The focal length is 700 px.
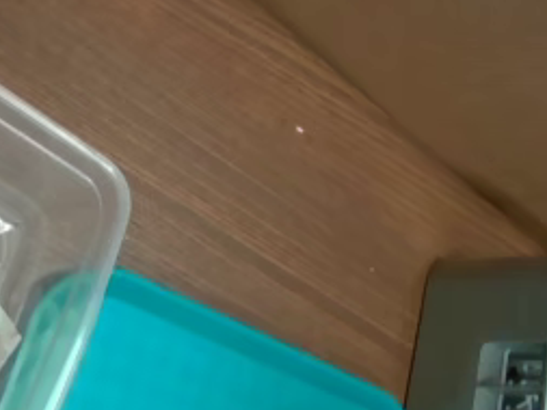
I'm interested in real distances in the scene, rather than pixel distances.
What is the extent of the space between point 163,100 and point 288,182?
10.8cm

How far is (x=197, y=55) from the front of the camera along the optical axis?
464 mm

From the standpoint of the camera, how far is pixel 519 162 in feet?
1.911

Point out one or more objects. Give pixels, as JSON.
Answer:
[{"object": "tub", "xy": [46, 350]}]

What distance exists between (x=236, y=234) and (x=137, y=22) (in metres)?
0.146

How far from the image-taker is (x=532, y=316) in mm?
497

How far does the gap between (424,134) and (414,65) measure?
8.1cm

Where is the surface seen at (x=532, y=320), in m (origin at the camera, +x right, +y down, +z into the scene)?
(0.171, 0.078, 0.495)

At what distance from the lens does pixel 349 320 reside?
509 mm

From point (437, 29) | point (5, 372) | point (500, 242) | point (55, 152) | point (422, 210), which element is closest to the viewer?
point (55, 152)

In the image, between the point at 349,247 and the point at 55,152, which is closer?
the point at 55,152

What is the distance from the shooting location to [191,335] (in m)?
0.416

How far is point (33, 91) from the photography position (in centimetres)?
38.3

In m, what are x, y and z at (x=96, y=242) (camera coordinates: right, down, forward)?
(-0.072, 0.015, 0.279)

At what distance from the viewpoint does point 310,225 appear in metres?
0.500

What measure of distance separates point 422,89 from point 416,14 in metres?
0.073

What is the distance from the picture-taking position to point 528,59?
1.598 feet

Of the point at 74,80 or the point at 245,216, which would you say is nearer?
the point at 74,80
